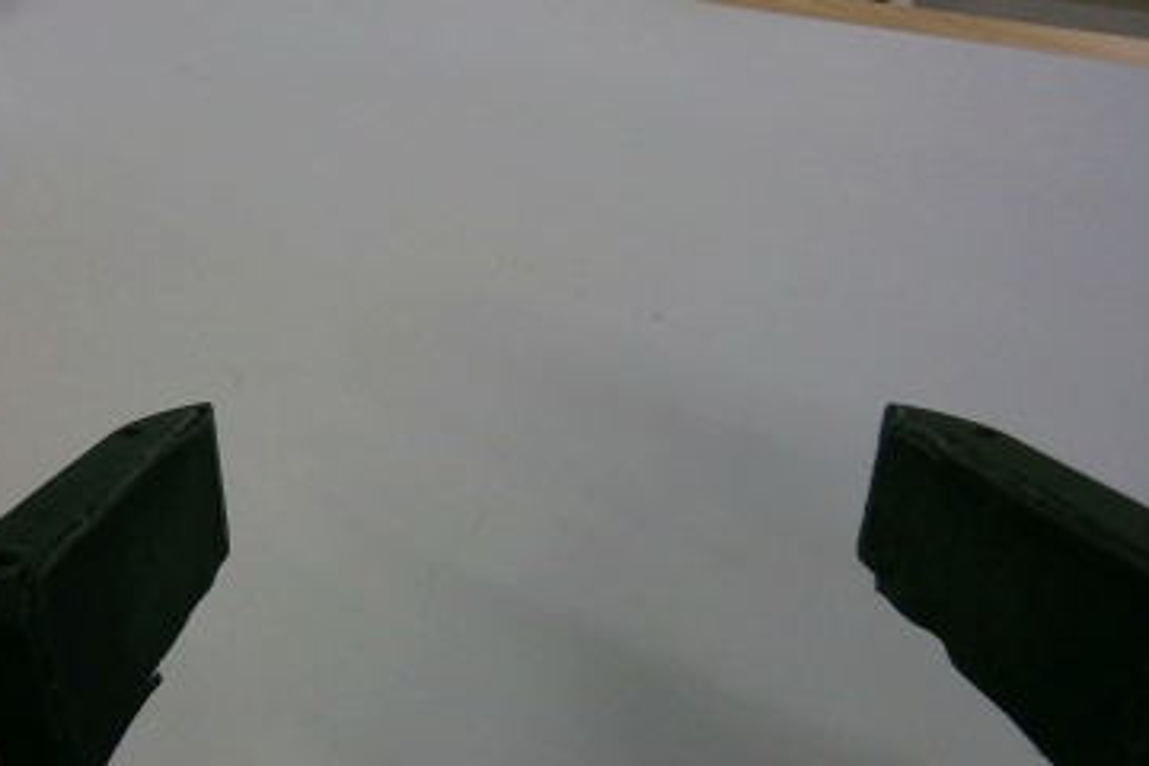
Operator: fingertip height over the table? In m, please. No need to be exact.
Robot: Around 0.05 meters.
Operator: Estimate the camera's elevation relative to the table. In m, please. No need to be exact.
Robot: Around 0.14 meters.
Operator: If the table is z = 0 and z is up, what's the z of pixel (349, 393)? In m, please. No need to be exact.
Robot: Around 0.00 meters.
